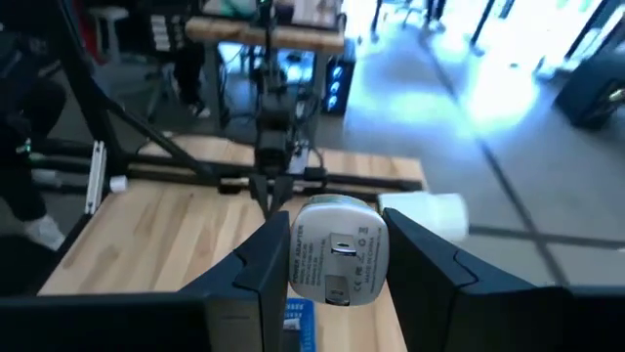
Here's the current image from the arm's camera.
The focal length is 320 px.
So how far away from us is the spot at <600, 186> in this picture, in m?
About 2.174 meters.
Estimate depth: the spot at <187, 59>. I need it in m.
About 1.746 meters.
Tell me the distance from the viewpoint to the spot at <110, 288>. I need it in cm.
About 56.1 centimeters.
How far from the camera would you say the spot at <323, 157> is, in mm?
About 860 millimeters.
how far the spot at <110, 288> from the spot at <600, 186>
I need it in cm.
About 284.9 centimeters.
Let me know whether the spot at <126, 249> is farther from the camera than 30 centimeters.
Yes.
